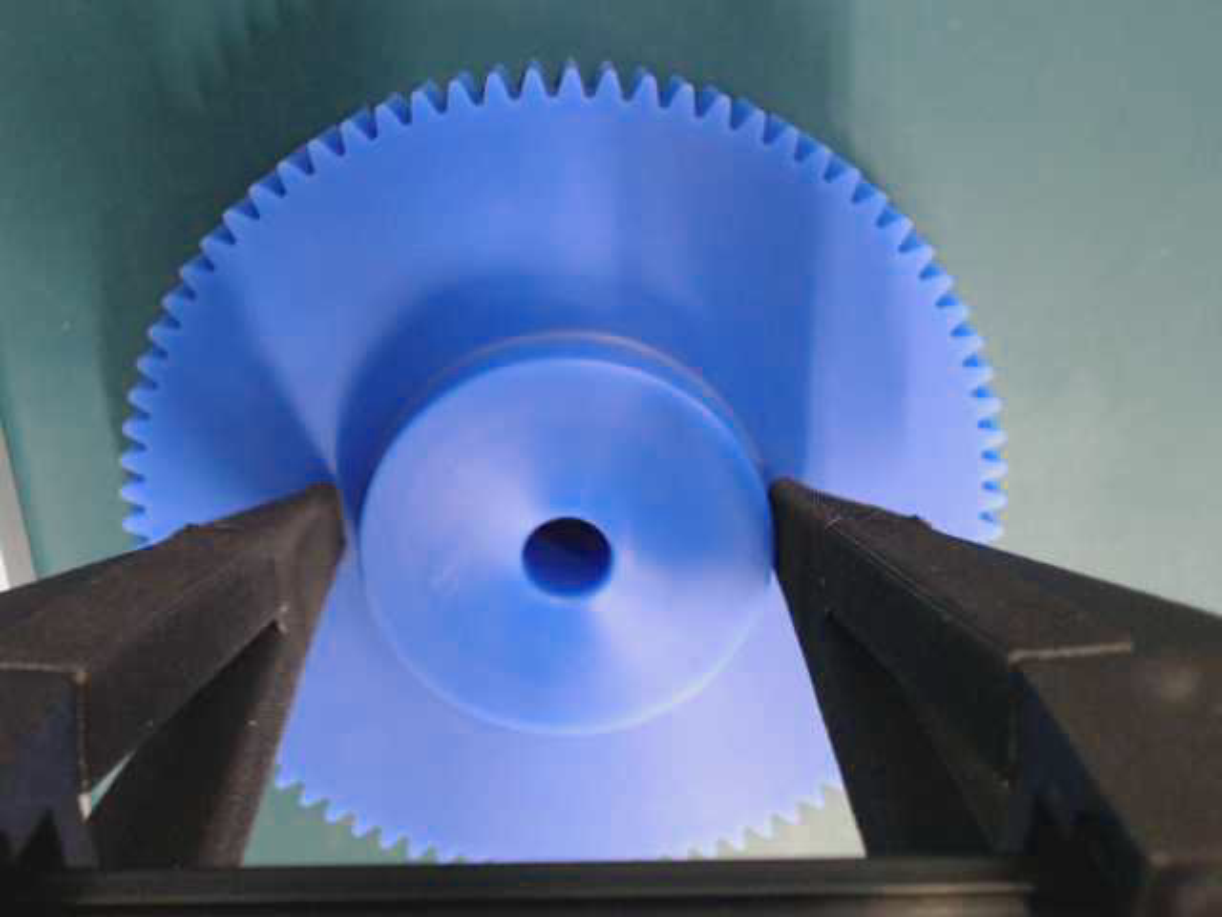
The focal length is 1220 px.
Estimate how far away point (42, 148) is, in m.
0.169
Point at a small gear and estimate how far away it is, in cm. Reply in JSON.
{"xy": [554, 459], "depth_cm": 16.0}
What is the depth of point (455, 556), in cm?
16.3
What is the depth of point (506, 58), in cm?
16.7
